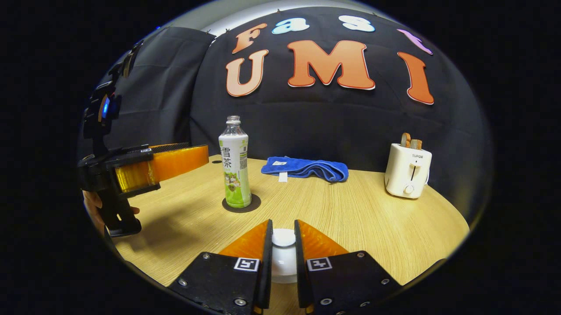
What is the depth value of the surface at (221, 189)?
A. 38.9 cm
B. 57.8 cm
A

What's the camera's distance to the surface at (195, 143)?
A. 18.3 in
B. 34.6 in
B

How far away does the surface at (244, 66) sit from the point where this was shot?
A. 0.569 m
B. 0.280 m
A

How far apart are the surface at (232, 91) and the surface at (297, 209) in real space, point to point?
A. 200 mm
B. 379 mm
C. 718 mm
C

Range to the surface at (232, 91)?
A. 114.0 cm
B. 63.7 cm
B

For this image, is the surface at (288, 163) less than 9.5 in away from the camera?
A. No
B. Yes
A

